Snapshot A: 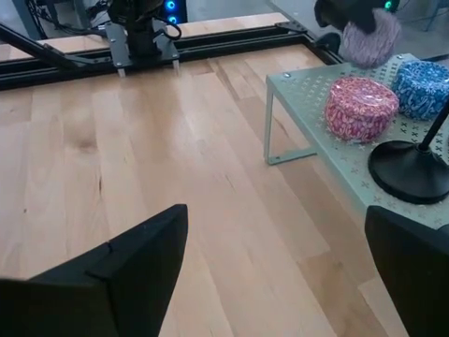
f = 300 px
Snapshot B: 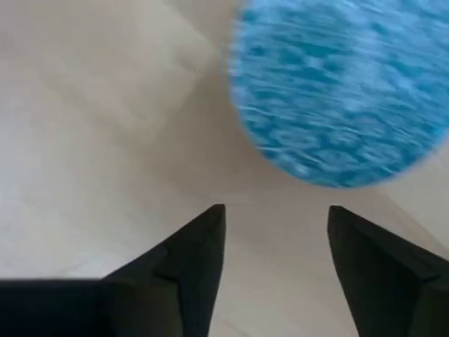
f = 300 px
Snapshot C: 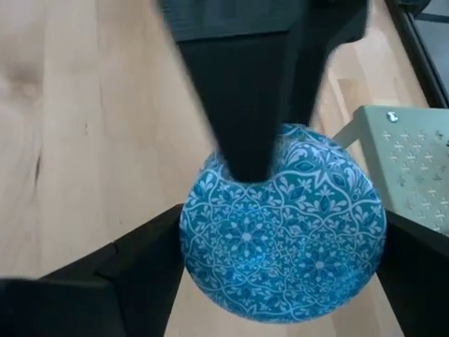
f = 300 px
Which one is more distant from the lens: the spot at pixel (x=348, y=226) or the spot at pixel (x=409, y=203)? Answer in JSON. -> {"value": "spot at pixel (x=409, y=203)"}
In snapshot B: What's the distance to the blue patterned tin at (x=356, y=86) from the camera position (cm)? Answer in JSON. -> {"value_cm": 7.3}
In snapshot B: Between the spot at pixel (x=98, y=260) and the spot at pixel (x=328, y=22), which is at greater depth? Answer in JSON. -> {"value": "spot at pixel (x=98, y=260)"}
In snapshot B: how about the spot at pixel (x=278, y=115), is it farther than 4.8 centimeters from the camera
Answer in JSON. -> {"value": true}
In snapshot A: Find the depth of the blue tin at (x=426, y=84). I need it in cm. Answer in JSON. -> {"value_cm": 27.6}
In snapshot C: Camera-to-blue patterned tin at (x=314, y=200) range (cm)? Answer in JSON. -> {"value_cm": 8.2}
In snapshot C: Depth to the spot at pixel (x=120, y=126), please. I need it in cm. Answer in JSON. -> {"value_cm": 30.2}
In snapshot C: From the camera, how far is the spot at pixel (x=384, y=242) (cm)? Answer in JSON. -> {"value_cm": 8.4}
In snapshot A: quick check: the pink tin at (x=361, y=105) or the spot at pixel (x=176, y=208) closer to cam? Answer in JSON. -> {"value": "spot at pixel (x=176, y=208)"}
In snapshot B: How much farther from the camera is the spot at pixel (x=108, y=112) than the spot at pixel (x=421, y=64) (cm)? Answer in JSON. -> {"value_cm": 4.8}
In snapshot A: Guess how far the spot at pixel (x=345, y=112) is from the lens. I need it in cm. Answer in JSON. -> {"value_cm": 25.3}
